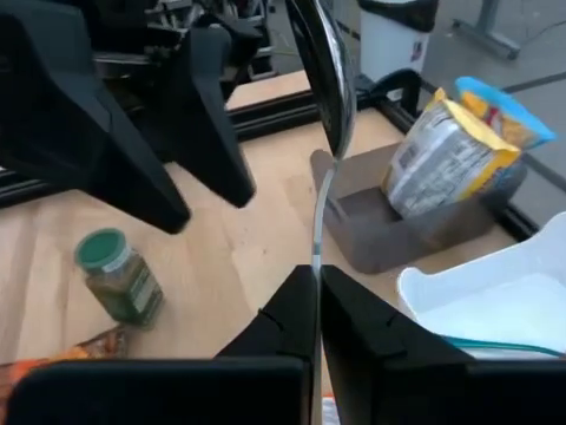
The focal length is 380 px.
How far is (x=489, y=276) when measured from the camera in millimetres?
368

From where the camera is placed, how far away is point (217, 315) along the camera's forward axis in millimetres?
387

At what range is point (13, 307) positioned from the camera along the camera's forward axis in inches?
16.34

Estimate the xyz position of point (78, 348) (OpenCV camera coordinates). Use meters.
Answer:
(-0.199, 0.133, 0.365)

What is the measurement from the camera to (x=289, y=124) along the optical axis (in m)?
0.612

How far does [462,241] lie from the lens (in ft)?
1.379

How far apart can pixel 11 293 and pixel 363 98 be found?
56.2 centimetres

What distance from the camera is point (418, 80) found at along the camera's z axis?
0.634 meters

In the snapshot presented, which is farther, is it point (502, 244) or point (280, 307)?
point (502, 244)

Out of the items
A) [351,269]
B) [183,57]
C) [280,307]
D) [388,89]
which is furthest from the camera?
[388,89]

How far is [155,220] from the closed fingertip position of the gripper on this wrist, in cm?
5.7

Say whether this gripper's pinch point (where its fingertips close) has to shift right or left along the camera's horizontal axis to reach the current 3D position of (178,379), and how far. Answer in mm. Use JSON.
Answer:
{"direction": "left", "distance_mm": 18}

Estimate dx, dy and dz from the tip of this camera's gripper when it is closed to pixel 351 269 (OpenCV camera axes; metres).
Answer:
(0.065, 0.043, 0.303)

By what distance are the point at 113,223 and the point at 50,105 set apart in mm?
406

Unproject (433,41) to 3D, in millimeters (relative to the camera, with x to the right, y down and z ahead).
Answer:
(1093, -1240, 2782)

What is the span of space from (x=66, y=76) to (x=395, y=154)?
0.389m

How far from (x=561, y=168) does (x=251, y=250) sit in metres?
1.838

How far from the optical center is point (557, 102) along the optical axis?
209.6 centimetres

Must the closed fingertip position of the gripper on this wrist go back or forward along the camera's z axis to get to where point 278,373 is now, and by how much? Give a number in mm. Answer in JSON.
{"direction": "back", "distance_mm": 75}

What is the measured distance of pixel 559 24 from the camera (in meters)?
2.792

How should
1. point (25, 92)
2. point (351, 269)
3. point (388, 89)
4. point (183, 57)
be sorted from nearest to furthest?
point (25, 92)
point (183, 57)
point (351, 269)
point (388, 89)

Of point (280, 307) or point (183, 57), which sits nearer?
point (280, 307)

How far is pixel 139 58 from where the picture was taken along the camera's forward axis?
0.168 meters

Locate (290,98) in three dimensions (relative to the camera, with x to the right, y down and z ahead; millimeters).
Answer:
(13, -191, 643)

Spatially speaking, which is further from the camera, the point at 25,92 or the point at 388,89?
the point at 388,89

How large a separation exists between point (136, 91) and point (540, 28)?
11.312 ft

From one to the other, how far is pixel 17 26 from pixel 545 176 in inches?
79.68
